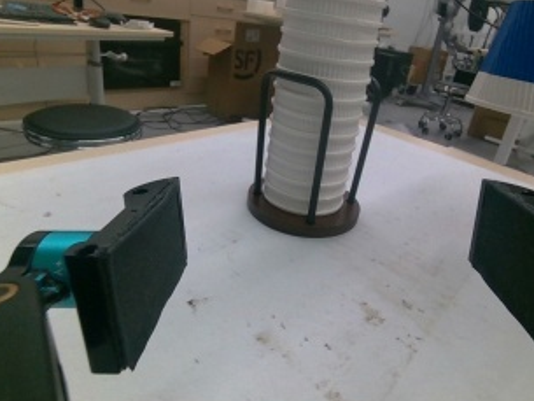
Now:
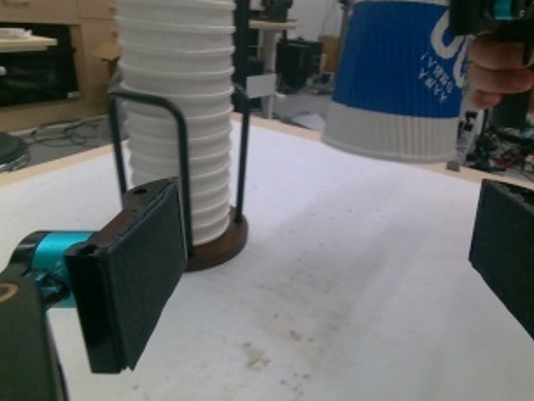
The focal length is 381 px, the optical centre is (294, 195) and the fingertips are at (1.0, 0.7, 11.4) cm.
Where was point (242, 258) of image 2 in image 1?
[354, 234]
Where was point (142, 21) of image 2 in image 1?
[311, 12]
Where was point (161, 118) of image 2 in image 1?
[310, 96]
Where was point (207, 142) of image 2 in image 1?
[344, 123]
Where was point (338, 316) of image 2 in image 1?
[446, 296]
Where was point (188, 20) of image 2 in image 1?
[350, 13]
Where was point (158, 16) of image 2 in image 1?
[326, 9]
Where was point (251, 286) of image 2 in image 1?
[364, 258]
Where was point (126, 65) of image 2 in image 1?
[285, 49]
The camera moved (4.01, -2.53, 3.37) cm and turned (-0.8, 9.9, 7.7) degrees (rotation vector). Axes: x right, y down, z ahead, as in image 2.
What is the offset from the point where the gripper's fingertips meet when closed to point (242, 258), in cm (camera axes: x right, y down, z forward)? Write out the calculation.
Same point in image 1: (354, 234)
Lens distortion: small
With the camera's turn undone = (354, 234) rotated by (0.8, -9.9, -7.7) degrees = (292, 224)
Disparity in x = 292 − 242 = 50 px
Pixels from centre = 292 − 294 = -2 px
Depth = (focal length × move right − pixels from centre × move ahead) ÷ disparity = (381 × 4.01 − (-2) × 3.37) ÷ 50 = (1527.81 − (-6.74)) ÷ 50 = 1534.55 ÷ 50 = 30.7 cm
Right of the camera = (x − centre x) × depth ÷ focal length = (242 − 294) × 30.7 ÷ 381 = -4.2 cm
Down from the camera = (y − centre y) × depth ÷ focal length = (258 − 195) × 30.7 ÷ 381 = 5.1 cm
Offset = (right, down, depth) − fingertips = (-4.2, 5.1, 30.7) − (1.0, 0.7, 11.4) = (-5.2, 4.4, 19.3) cm
If I closed now, would that point be between the fingertips? no
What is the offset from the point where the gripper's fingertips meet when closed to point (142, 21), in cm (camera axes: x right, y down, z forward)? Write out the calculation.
Same point in image 1: (311, 12)
Lens distortion: small
With the camera's turn undone = (311, 12) rotated by (0.8, -9.9, -7.7) degrees = (219, 7)
Disparity in x = 219 − 142 = 77 px
Pixels from centre = 219 − 294 = -75 px
Depth = (focal length × move right − pixels from centre × move ahead) ÷ disparity = (381 × 4.01 − (-75) × 3.37) ÷ 77 = (1527.81 − (-252.75)) ÷ 77 = 1780.56 ÷ 77 = 23.1 cm
Right of the camera = (x − centre x) × depth ÷ focal length = (142 − 294) × 23.1 ÷ 381 = -9.2 cm
Down from the camera = (y − centre y) × depth ÷ focal length = (21 − 195) × 23.1 ÷ 381 = -10.5 cm
Offset = (right, down, depth) − fingertips = (-9.2, -10.5, 23.1) − (1.0, 0.7, 11.4) = (-10.2, -11.2, 11.7) cm
If I closed now, would that point be between the fingertips? no
